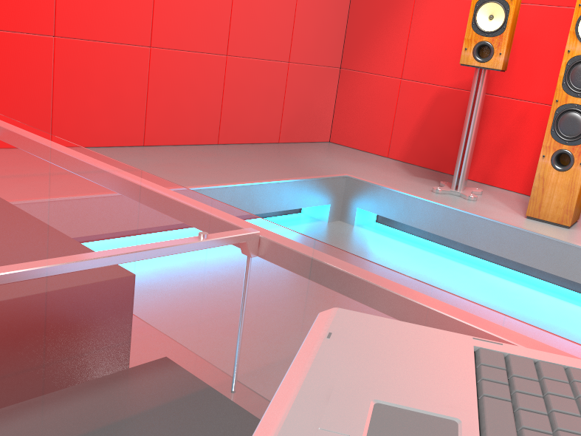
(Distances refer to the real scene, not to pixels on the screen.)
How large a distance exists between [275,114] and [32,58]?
1.55 metres

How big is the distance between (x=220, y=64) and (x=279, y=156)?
1.96ft

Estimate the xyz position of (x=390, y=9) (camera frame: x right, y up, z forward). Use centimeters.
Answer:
(62, 129, 408)

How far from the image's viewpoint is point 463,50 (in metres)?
3.14

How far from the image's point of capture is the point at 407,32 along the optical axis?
4.01m

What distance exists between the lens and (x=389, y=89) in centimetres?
414

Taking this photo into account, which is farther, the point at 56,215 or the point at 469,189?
the point at 469,189

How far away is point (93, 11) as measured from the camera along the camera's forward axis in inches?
120

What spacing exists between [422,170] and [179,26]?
5.31 feet

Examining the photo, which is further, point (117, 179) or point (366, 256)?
point (366, 256)

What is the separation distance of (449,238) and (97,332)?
9.05 feet

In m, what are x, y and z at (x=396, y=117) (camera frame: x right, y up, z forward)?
(0.67, 0.64, 4.12)

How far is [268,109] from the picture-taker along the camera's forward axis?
4.02 m

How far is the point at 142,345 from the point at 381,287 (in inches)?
9.5

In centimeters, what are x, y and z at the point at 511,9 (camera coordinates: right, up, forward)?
(103, 97, 302)

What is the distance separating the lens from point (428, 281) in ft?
8.96

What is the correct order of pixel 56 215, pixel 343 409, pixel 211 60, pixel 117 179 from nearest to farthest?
pixel 343 409
pixel 56 215
pixel 117 179
pixel 211 60

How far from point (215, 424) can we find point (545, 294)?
106 inches

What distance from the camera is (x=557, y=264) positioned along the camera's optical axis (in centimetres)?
271

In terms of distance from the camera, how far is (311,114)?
14.2ft

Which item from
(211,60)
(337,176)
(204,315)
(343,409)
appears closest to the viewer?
(343,409)

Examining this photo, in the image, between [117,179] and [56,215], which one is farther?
[117,179]

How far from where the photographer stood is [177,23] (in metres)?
3.39
